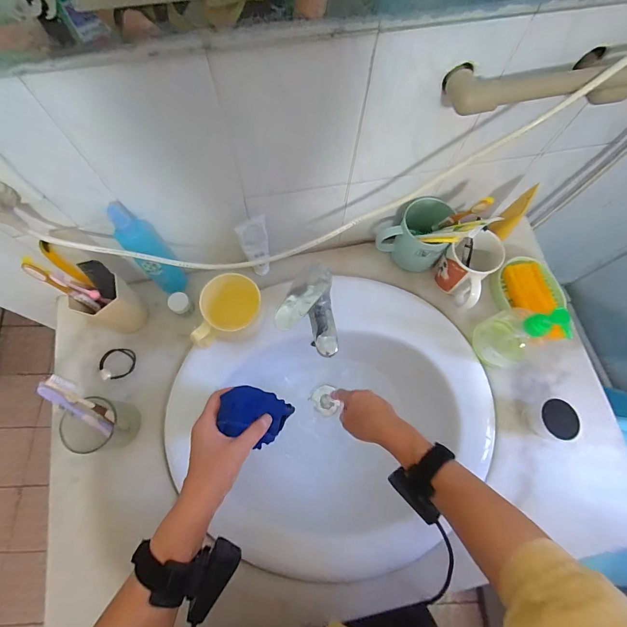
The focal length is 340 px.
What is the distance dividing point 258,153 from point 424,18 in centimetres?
21.3

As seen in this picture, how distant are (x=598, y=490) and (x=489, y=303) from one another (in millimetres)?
324

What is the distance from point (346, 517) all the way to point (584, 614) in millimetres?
380

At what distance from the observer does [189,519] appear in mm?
336

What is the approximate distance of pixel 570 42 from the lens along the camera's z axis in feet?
1.144

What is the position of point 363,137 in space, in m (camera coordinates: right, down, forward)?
(0.062, -0.215, 0.420)

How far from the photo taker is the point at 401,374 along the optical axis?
60.5 cm

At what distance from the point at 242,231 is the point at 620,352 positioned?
55.89 inches

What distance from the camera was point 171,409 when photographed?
544 mm

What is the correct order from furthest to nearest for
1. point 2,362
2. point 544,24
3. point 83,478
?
point 2,362 → point 83,478 → point 544,24

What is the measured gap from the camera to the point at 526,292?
57.9cm

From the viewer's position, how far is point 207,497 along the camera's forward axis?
346 mm

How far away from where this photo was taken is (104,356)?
0.568 metres

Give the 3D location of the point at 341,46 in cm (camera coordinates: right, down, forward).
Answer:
(2.5, -23.9, 30.7)

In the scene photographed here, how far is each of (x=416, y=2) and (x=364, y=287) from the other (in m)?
0.421

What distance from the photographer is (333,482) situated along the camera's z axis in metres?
0.613

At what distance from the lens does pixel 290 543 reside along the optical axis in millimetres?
564

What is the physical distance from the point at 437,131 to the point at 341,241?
0.804ft

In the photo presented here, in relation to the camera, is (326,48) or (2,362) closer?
(326,48)

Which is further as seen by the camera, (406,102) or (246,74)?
(406,102)

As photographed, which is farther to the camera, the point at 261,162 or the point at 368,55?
the point at 261,162

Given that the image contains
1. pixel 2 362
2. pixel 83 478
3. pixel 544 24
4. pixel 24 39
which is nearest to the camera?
pixel 24 39

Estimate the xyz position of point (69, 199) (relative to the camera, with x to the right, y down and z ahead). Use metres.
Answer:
(-0.296, -0.138, 0.416)
